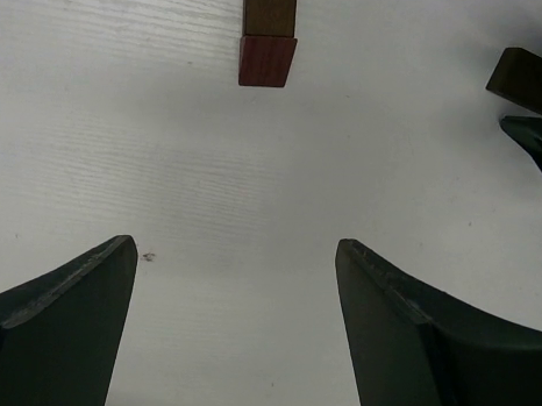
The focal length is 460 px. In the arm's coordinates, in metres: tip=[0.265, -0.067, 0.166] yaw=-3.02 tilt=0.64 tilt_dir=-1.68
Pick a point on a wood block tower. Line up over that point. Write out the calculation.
Wood block tower: pixel (269, 7)
Going straight down, the gripper lands at: (205, 160)
Offset right in the picture: about 0.035 m
Offset up in the picture: about 0.089 m
Picture right, in the arm's axes = (cos(yaw), sin(yaw)) = (cos(-3.02), sin(-3.02)) = (-0.993, -0.121)
Picture up, in the arm's axes = (-sin(yaw), cos(yaw)) = (0.121, -0.993)
Move = offset right * picture right + offset up * picture up = 0.035 * (-0.993, -0.121) + 0.089 * (0.121, -0.993) = (-0.024, -0.093) m
New position = tip + move = (0.265, -0.067) + (-0.024, -0.093) = (0.241, -0.160) m
Length of the move = sqrt((-0.024)^2 + (-0.093)^2) = 0.096 m
Already lined up (within 0.02 m)? 0.096 >= 0.02, so no
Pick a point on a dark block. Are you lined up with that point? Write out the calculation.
Dark block: pixel (536, 84)
Going straight down, the gripper lands at: (205, 160)
Offset right in the picture: about 0.216 m
Offset up in the picture: about 0.049 m
Picture right, in the arm's axes = (cos(yaw), sin(yaw)) = (cos(-3.02), sin(-3.02)) = (-0.993, -0.121)
Picture up, in the arm's axes = (-sin(yaw), cos(yaw)) = (0.121, -0.993)
Move = offset right * picture right + offset up * picture up = 0.216 * (-0.993, -0.121) + 0.049 * (0.121, -0.993) = (-0.209, -0.075) m
New position = tip + move = (0.265, -0.067) + (-0.209, -0.075) = (0.056, -0.142) m
Length of the move = sqrt((-0.209)^2 + (-0.075)^2) = 0.222 m
Lined up (within 0.02 m)? 0.222 >= 0.02, so no
